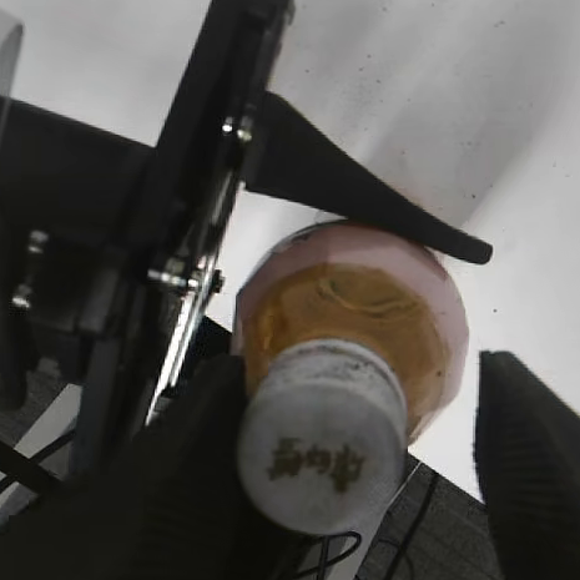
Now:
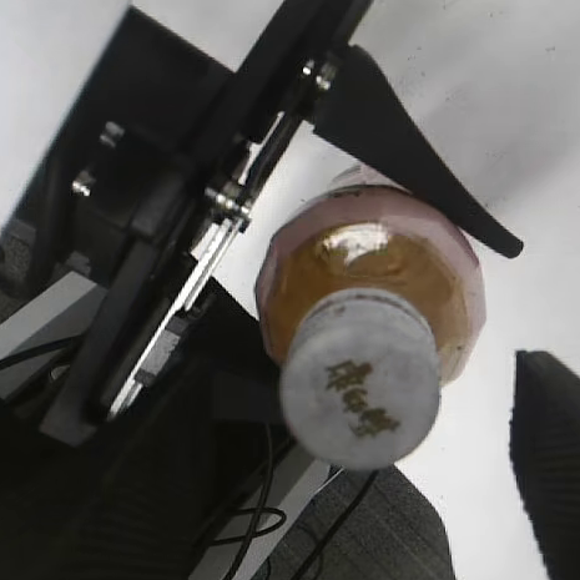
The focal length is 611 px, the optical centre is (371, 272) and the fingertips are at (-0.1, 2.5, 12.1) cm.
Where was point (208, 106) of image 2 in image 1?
[133, 189]
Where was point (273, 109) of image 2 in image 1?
[207, 170]
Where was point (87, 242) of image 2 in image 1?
[50, 348]
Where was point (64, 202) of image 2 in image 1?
[10, 318]
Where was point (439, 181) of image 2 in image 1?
[386, 205]
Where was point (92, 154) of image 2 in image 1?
[29, 266]
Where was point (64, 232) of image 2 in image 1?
[21, 343]
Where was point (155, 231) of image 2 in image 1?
[104, 327]
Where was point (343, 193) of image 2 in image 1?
[296, 238]
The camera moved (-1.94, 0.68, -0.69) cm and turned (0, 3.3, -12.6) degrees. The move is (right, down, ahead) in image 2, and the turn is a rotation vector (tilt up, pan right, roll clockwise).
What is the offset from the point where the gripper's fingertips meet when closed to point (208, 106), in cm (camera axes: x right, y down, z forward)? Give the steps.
Match in image 1: (133, 189)
Lens distortion: small
With the camera's turn undone = (133, 189) rotated by (0, -3.3, 12.6) degrees = (116, 132)
Shift in x = 116 - 208 = -92 px
Pixels from centre = 116 - 371 = -255 px
Depth = (focal length * move right - pixels from centre * move ahead) / shift = (611 * (-1.94) - (-255) * (-0.69)) / (-92) = (-1185.34 - 175.95) / (-92) = -1361.29 / (-92) = 14.8 cm
Right of the camera = (x - centre x) * depth / focal length = (208 - 371) * 14.8 / 611 = -3.9 cm
Down from the camera = (y - centre y) * depth / focal length = (106 - 272) * 14.8 / 611 = -4.0 cm
From the fingertips = (right, down, depth) - fingertips = (-3.9, -4.0, 14.8) - (-0.1, 2.5, 12.1) = (-3.8, -6.5, 2.7) cm
Is that point where the fingertips would close? no
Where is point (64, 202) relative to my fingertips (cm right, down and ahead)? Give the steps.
Match in image 1: (10, 318)
Lens distortion: small
With the camera's turn undone = (10, 318) rotated by (0, -3.3, 12.6) degrees = (-40, 233)
Shift in x = -40 - 64 = -104 px
Pixels from centre = -40 - 371 = -411 px
Depth = (focal length * move right - pixels from centre * move ahead) / shift = (611 * (-1.94) - (-411) * (-0.69)) / (-104) = (-1185.34 - 283.59) / (-104) = -1468.93 / (-104) = 14.1 cm
Right of the camera = (x - centre x) * depth / focal length = (64 - 371) * 14.1 / 611 = -7.1 cm
Down from the camera = (y - centre y) * depth / focal length = (202 - 272) * 14.1 / 611 = -1.6 cm
From the fingertips = (right, down, depth) - fingertips = (-7.1, -1.6, 14.1) - (-0.1, 2.5, 12.1) = (-7.0, -4.1, 2.0) cm
Is that point where the fingertips would close? no
